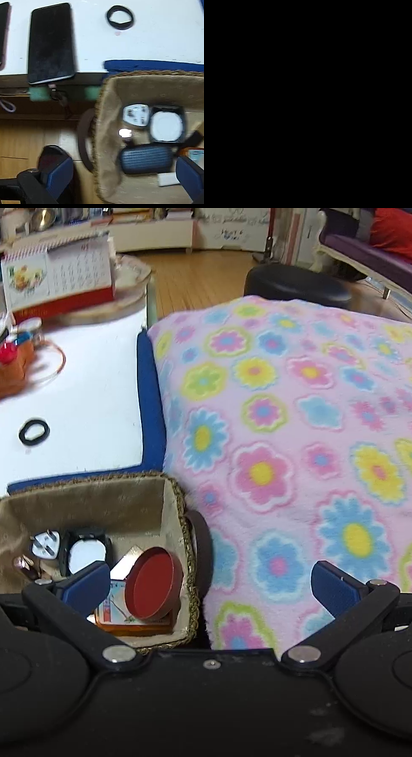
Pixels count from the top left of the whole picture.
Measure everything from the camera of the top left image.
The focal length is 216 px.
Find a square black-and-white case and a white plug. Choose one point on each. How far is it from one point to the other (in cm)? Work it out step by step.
Square black-and-white case: pixel (166, 127), depth ≈ 35.3 cm
White plug: pixel (136, 116), depth ≈ 34.1 cm
Difference across the image ≈ 5.4 cm
Depth difference = 35.3 - 34.1 = 1.2 cm
Distance = sqrt(difference across the image^2 + depth difference^2) = sqrt(5.4^2 + 1.2^2) = 5.5 cm
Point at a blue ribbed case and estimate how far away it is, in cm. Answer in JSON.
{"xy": [147, 159], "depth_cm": 32.3}
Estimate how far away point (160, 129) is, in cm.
35.2
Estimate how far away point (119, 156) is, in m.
0.328
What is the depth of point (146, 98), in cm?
33.9
